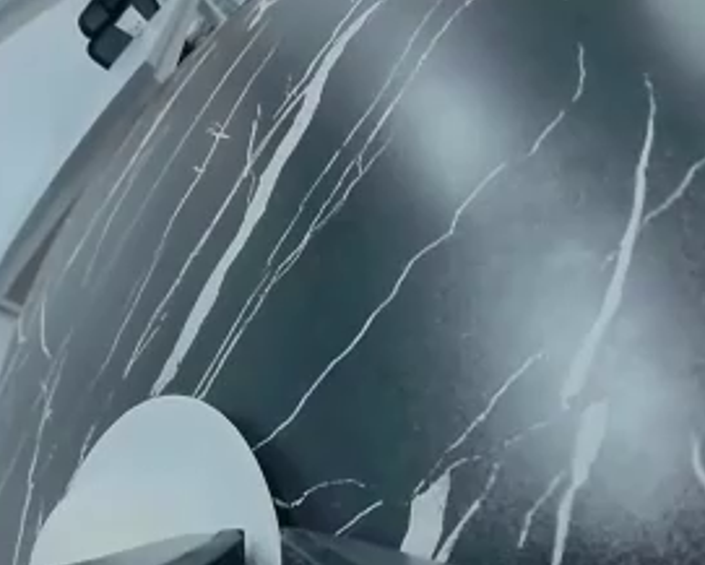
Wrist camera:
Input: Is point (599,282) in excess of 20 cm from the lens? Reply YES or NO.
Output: NO
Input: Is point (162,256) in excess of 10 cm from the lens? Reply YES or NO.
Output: YES
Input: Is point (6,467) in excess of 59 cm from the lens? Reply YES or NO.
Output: NO
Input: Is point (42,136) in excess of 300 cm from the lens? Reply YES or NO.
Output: NO
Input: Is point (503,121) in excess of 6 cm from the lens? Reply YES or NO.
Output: YES
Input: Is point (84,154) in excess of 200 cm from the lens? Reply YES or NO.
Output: NO
